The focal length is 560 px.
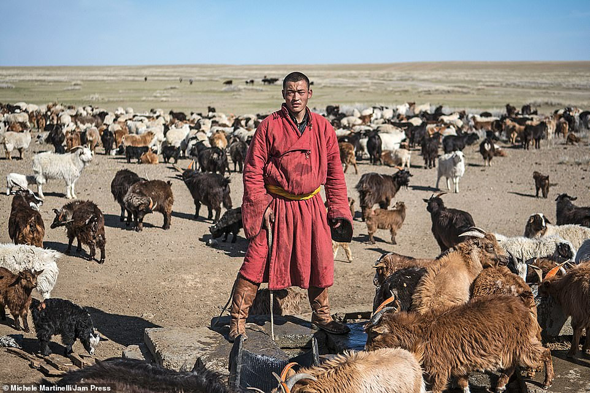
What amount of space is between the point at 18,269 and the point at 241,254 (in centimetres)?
402

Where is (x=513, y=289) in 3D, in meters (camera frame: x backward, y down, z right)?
(-4.55, 0.76, 1.77)

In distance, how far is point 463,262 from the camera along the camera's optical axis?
4812 mm

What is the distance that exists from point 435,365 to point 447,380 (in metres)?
0.19

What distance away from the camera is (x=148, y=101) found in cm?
4922

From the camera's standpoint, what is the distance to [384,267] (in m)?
6.27

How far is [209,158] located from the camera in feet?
54.6

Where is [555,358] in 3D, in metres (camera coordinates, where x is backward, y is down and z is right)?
(-5.01, 1.44, 2.32)

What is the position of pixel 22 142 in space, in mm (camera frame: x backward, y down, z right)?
(-19469, -1858, -9440)

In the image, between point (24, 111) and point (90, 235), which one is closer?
point (90, 235)

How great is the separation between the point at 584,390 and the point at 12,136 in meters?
19.6

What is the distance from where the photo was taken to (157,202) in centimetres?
1142

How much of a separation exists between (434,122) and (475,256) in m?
25.0

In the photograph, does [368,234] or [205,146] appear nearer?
[368,234]

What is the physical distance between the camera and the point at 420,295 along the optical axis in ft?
15.0

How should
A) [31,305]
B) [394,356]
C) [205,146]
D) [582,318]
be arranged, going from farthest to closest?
[205,146], [31,305], [582,318], [394,356]

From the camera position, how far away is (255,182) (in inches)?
182

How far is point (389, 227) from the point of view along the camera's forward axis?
10984 millimetres

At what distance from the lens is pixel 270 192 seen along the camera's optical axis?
4742 mm

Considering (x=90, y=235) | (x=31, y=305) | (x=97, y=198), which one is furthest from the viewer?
(x=97, y=198)

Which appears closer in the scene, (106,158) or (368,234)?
(368,234)

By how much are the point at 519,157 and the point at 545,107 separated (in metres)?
26.9

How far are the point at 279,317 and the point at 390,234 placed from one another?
6712mm
